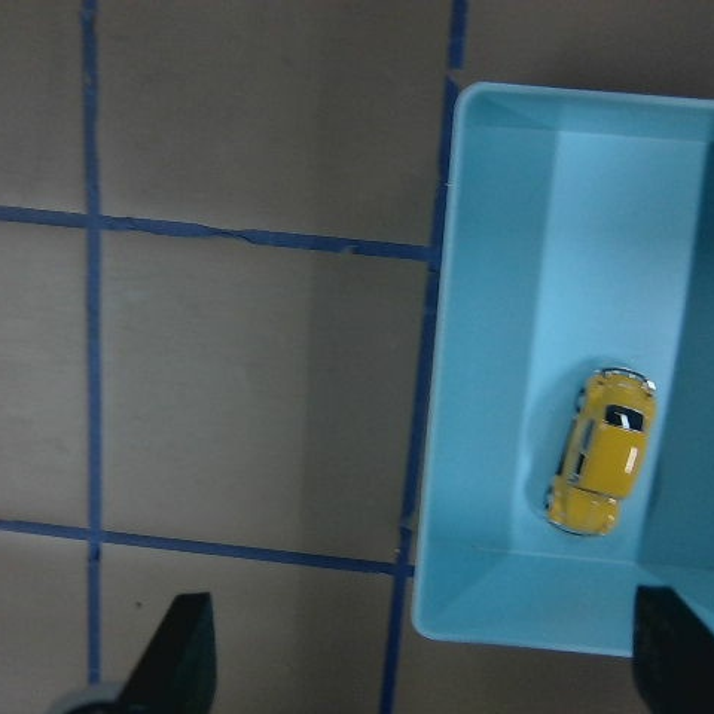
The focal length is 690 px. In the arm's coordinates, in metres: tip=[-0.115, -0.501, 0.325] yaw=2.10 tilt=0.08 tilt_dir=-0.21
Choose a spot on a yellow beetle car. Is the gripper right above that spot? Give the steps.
Yellow beetle car: at (604, 454)
Going straight down, the gripper lands at: (411, 358)
Error right in the picture: about 0.125 m
Error up in the picture: about -0.058 m
Picture right, in the arm's axes = (cos(yaw), sin(yaw)) = (cos(2.10), sin(2.10)) = (-0.505, 0.863)
Picture up, in the arm's axes = (-sin(yaw), cos(yaw)) = (-0.863, -0.505)
Move = error right * picture right + error up * picture up = 0.125 * (-0.505, 0.863) + (-0.058) * (-0.863, -0.505) = (-0.013, 0.137) m
New position = tip + move = (-0.115, -0.501) + (-0.013, 0.137) = (-0.128, -0.364) m
Length of the move = sqrt((-0.013)^2 + 0.137^2) = 0.138 m
Lined up (within 0.02 m)? 0.138 >= 0.02, so no
